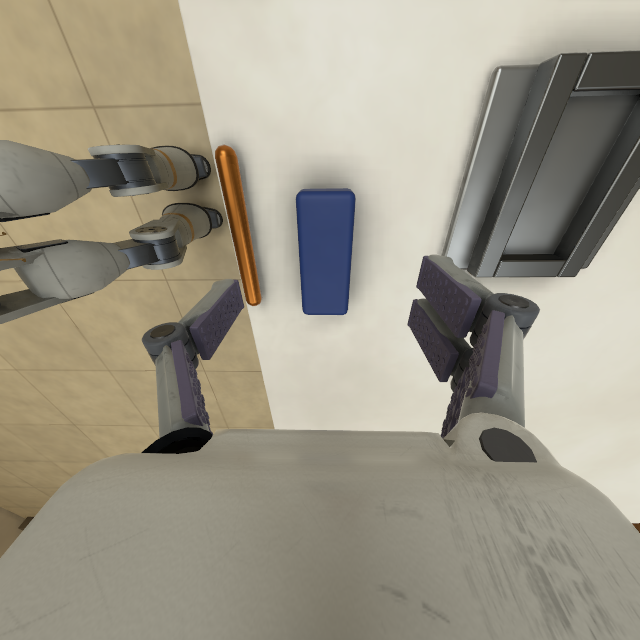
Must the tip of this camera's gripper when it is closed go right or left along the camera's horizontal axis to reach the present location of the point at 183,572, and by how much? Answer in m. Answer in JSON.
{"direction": "left", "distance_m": 0.019}

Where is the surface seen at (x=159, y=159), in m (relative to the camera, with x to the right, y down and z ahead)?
(-0.420, -0.420, 0.610)

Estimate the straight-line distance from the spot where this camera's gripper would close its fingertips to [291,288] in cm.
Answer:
14.5

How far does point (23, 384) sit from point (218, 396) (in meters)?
1.285

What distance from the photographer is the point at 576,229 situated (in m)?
0.207

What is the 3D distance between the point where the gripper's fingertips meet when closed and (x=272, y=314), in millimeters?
171

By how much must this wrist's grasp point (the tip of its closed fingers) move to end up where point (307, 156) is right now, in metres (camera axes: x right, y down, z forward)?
(-0.014, -0.127, 0.068)

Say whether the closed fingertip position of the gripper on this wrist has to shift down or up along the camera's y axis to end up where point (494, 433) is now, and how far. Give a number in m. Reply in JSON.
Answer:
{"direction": "down", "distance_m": 0.031}

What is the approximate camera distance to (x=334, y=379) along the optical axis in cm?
35.2

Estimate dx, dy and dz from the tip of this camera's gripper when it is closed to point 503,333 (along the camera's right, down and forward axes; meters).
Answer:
(0.049, 0.015, -0.063)

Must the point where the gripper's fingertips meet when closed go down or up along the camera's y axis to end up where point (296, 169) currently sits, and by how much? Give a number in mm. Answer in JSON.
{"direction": "up", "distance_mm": 120}

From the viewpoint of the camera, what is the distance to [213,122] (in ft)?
0.614

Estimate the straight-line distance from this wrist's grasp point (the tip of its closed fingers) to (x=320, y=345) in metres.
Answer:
0.191

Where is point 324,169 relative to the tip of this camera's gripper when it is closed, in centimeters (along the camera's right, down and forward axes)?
(0.0, -11.9, 7.3)

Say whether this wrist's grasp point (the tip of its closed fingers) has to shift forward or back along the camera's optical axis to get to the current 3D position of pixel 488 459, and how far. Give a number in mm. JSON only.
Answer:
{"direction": "back", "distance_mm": 93}

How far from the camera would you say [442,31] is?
0.157 m

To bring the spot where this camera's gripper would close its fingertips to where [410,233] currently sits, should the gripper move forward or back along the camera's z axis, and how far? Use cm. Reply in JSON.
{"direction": "forward", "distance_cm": 10.1}

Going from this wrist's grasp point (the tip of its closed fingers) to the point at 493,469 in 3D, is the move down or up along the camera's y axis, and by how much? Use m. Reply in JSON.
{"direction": "down", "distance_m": 0.034}

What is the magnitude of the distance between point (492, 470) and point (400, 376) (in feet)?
1.080

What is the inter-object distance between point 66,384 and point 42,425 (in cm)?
70.1
